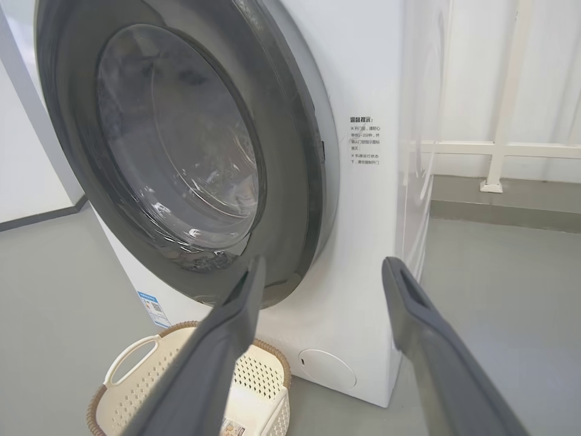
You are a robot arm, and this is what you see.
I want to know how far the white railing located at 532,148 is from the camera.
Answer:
Around 33.7 in.
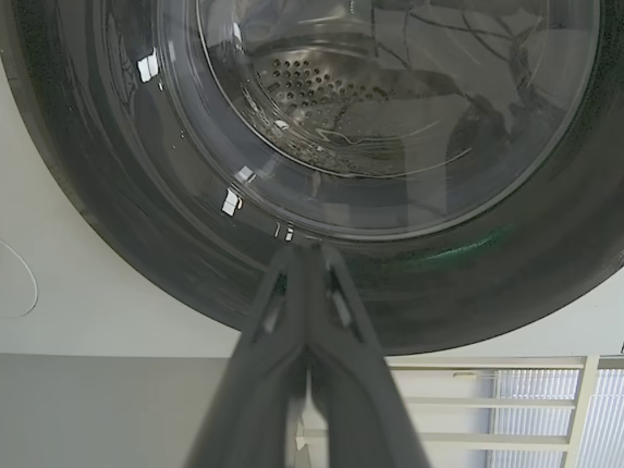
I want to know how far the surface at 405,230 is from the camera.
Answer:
Around 15.4 in.
